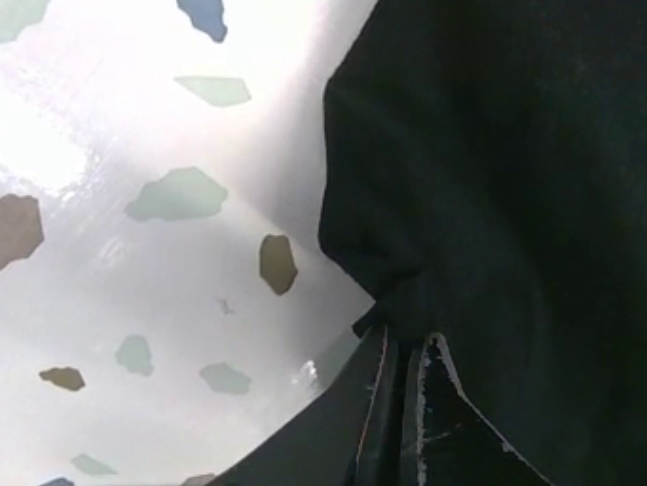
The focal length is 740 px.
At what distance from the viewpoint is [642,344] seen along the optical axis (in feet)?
0.562

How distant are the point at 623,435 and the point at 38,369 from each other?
0.137m

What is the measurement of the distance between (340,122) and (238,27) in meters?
0.028

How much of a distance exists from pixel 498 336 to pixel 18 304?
10.4cm

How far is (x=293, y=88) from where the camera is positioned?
160mm

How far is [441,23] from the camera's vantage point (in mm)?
157

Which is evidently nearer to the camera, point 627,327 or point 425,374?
point 425,374

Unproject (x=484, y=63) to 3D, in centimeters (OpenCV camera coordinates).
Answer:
(3.5, -3.9, 15.9)

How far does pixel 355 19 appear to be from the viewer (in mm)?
157

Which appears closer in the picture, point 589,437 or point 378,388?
point 378,388

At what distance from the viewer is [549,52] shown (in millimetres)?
158

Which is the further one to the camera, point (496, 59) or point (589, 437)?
point (589, 437)

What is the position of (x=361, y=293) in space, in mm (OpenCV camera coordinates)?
(9, 12, 172)

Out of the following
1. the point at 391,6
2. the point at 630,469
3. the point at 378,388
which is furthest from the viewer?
the point at 630,469

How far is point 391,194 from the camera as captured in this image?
162 millimetres

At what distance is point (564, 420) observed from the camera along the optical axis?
17.9 cm

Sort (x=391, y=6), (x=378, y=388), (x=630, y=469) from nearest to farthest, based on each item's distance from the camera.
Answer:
(x=378, y=388) < (x=391, y=6) < (x=630, y=469)

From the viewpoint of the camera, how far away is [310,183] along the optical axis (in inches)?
6.50

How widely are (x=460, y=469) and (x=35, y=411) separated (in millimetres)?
120

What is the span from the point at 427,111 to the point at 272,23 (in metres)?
0.038

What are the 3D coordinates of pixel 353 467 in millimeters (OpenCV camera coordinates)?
(3, 25, 82)

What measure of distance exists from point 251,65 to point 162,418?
8.1 cm

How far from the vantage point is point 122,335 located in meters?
0.169
